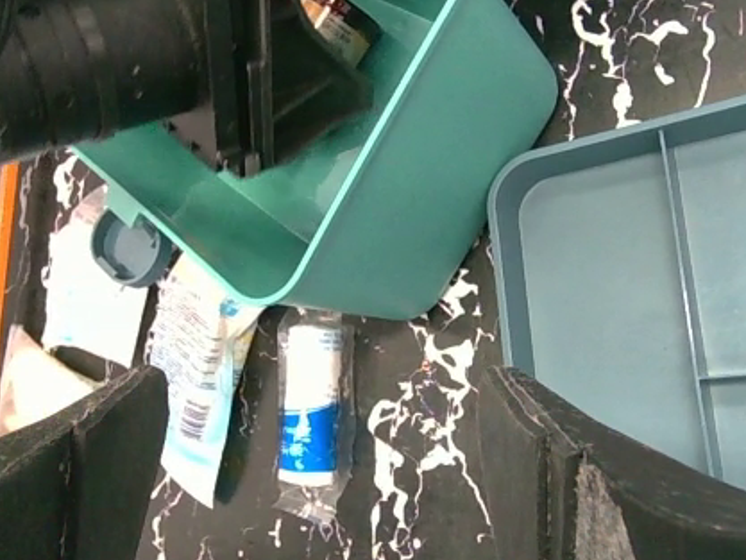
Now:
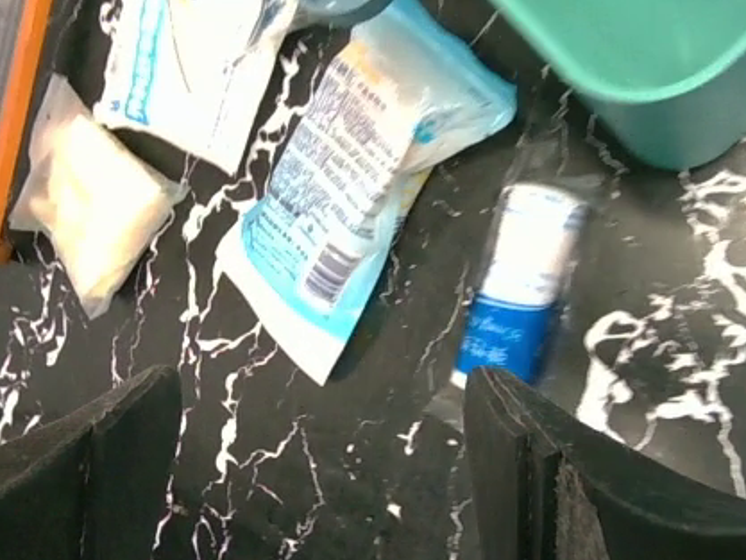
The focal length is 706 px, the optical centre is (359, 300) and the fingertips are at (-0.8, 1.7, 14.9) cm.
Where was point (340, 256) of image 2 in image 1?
[196, 406]
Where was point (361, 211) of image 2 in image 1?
[200, 371]
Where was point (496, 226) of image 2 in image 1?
[280, 359]
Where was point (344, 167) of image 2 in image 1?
[186, 344]
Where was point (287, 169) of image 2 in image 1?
[156, 354]
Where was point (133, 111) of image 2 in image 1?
[62, 333]
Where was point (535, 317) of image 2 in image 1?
[322, 416]
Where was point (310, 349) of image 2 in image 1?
[197, 482]
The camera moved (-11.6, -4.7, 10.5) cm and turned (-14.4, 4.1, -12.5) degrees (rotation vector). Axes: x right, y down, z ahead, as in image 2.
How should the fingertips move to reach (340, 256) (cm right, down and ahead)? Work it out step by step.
Match in image 1: (196, 406)
Lens distortion: small
Corrected for the turn = (196, 406) rotated by (14.4, -4.1, 12.5) degrees = (142, 185)
Shift in x = 142 - 340 = -198 px
Pixels from centre = 142 - 359 = -217 px
Depth = (focal length · move right - pixels from centre · move ahead) / shift = (706 · (-11.6) - (-217) · 10.5) / (-198) = (-8189.6 - (-2278.5)) / (-198) = -5911.1 / (-198) = 29.9 cm
Right of the camera = (x - centre x) · depth / focal length = (340 - 359) · 29.9 / 706 = -0.8 cm
Down from the camera = (y - centre y) · depth / focal length = (256 - 300) · 29.9 / 706 = -1.9 cm
Offset = (right, down, depth) - fingertips = (-0.8, -1.9, 29.9) - (-0.8, 1.7, 14.9) = (0.0, -3.6, 15.0) cm
Would closing now pinch that exact spot? no
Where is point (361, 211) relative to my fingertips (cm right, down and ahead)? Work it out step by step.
Match in image 1: (200, 371)
Lens distortion: small
Corrected for the turn = (200, 371) rotated by (14.4, -4.1, 12.5) degrees = (151, 150)
Shift in x = 151 - 361 = -210 px
Pixels from centre = 151 - 359 = -208 px
Depth = (focal length · move right - pixels from centre · move ahead) / shift = (706 · (-11.6) - (-208) · 10.5) / (-210) = (-8189.6 - (-2184)) / (-210) = -6005.6 / (-210) = 28.6 cm
Right of the camera = (x - centre x) · depth / focal length = (361 - 359) · 28.6 / 706 = 0.1 cm
Down from the camera = (y - centre y) · depth / focal length = (211 - 300) · 28.6 / 706 = -3.6 cm
Offset = (right, down, depth) - fingertips = (0.1, -3.6, 28.6) - (-0.8, 1.7, 14.9) = (0.9, -5.3, 13.7) cm
Would closing now pinch that exact spot? no
